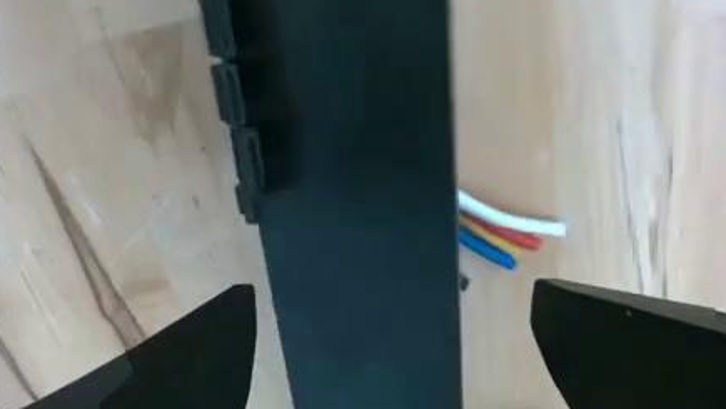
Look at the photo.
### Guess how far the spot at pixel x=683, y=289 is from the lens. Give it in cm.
21.8 centimeters.

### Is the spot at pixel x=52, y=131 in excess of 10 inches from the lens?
No.

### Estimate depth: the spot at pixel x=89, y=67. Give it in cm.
14.8 centimeters.

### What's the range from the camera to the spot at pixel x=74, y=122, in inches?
6.0 inches.

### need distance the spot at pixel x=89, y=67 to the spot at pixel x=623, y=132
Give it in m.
0.169 meters.

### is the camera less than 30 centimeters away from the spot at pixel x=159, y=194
Yes.

